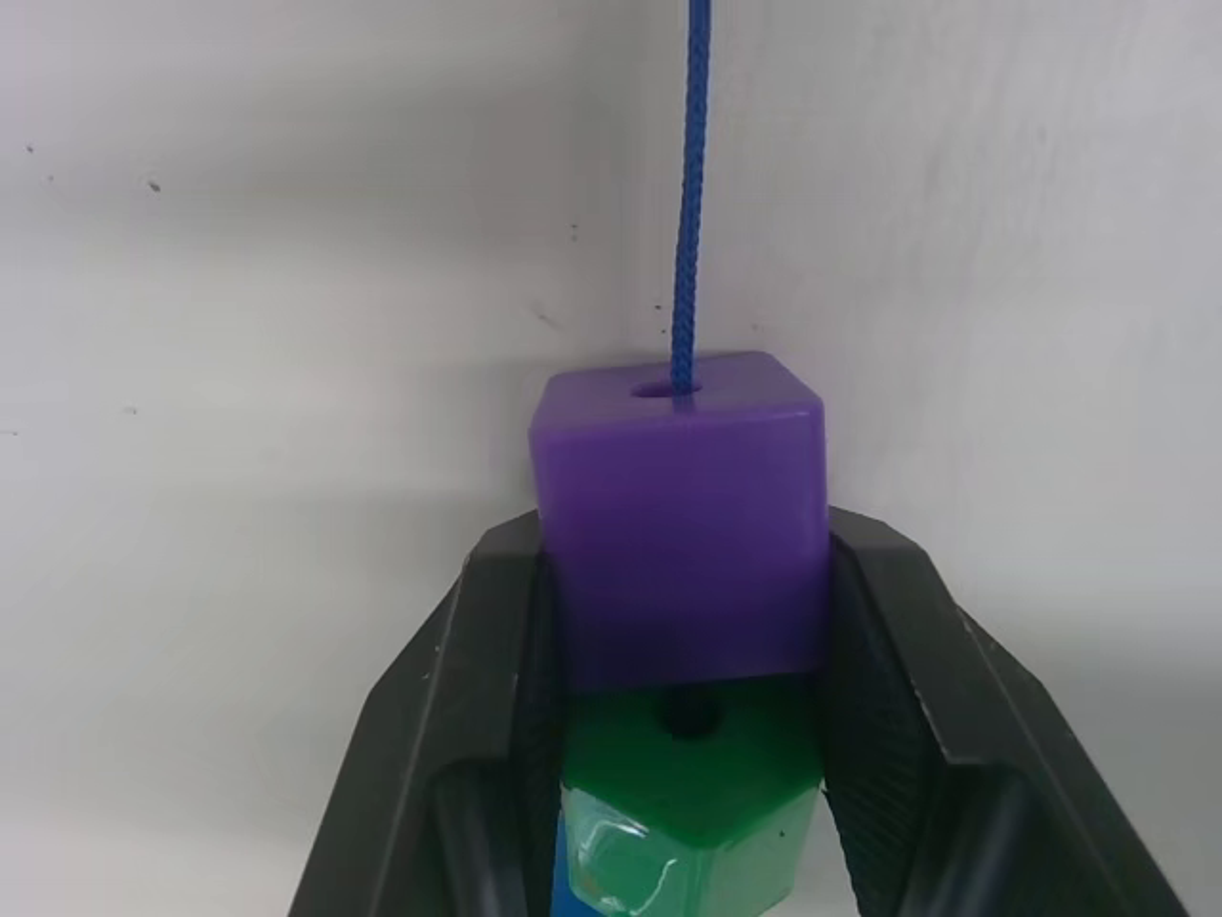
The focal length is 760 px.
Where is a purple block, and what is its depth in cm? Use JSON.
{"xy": [680, 505], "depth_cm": 7.3}
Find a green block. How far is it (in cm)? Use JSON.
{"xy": [690, 782], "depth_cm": 8.1}
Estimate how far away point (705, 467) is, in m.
0.072
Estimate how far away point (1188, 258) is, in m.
0.084
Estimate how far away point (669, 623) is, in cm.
7.7
